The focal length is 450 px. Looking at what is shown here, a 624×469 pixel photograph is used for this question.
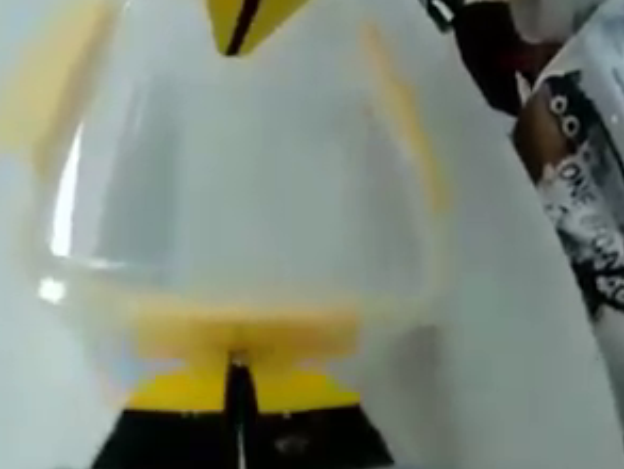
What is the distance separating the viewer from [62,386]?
0.503ft

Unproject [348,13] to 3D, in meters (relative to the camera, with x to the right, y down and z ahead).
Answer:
(0.039, -0.199, 0.378)

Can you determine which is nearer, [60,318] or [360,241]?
[60,318]

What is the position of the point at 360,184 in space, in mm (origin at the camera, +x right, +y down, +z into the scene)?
(28, -28, 254)

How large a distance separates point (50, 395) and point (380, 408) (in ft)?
0.440

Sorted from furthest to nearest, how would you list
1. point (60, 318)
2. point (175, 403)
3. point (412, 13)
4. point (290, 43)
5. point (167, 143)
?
point (412, 13) → point (290, 43) → point (167, 143) → point (60, 318) → point (175, 403)

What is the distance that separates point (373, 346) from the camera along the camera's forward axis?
0.198 meters

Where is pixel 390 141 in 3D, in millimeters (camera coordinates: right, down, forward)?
(51, -58, 282)

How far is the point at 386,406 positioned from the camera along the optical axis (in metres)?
0.183

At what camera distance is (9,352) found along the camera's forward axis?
15.3cm

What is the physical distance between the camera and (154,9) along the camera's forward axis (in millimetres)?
322

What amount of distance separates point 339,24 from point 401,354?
287mm

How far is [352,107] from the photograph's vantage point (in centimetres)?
29.4

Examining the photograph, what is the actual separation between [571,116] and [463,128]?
0.311ft

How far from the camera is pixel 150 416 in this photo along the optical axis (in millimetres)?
80

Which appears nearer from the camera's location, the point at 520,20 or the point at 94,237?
the point at 94,237

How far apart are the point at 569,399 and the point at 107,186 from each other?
26.9cm

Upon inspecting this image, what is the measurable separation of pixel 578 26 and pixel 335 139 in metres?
0.249

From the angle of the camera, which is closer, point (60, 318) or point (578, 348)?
point (60, 318)

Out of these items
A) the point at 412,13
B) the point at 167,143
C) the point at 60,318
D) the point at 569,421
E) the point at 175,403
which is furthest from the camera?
the point at 412,13

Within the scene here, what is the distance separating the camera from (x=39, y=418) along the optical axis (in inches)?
5.62

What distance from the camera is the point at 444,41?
0.387m

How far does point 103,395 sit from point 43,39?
0.267 meters
